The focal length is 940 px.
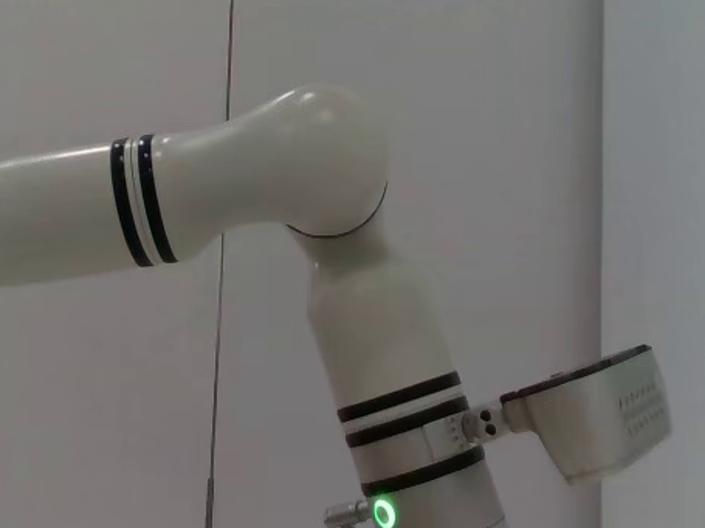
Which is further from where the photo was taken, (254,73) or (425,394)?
(254,73)

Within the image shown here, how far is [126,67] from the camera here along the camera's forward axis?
824mm

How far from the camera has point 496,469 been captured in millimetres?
867

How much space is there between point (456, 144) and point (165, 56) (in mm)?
269

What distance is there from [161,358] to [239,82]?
0.25 metres

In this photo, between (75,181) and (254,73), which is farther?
(254,73)

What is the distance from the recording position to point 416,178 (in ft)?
2.81

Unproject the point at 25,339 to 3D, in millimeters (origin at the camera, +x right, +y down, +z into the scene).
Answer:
(-273, 64, 795)

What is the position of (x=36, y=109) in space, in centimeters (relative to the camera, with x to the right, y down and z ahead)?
(-26.4, -12.9, 80.6)

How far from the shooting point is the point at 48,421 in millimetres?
794

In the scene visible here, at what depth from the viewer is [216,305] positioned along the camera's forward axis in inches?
32.63

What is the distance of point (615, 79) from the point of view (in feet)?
2.82

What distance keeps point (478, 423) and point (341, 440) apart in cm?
45.2

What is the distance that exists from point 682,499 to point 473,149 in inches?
13.99

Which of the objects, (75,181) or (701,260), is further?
(701,260)

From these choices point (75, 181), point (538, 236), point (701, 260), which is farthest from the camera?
point (538, 236)

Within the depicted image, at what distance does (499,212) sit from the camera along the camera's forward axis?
0.87 metres

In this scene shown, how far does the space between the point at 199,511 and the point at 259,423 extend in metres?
0.09

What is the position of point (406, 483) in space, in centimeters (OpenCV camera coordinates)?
(2.3, 9.6, 40.3)

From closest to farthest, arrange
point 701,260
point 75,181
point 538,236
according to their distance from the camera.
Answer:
1. point 75,181
2. point 701,260
3. point 538,236

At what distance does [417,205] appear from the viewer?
33.73 inches

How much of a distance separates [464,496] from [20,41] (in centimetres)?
59.4

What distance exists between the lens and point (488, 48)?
0.88 metres
